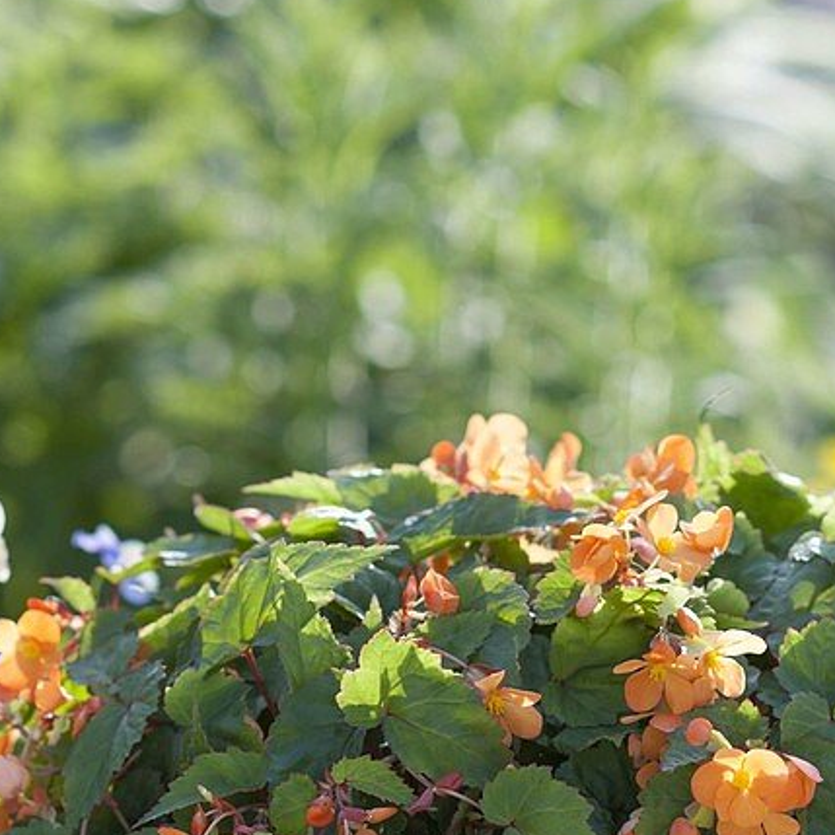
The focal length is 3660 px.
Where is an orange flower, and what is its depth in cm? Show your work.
Pixel: (754, 795)
Edges: (693, 797), (814, 791)
Apparent span = sqrt((814 - 693)**2 + (797 - 791)**2) = 121 px
Actual span ~ 3.6 cm
Depth = focal length * actual span / apparent span = 3660 * 3.6 / 121 = 108.9 cm
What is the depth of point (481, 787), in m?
1.121
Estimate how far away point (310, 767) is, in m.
1.125
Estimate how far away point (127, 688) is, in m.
1.159
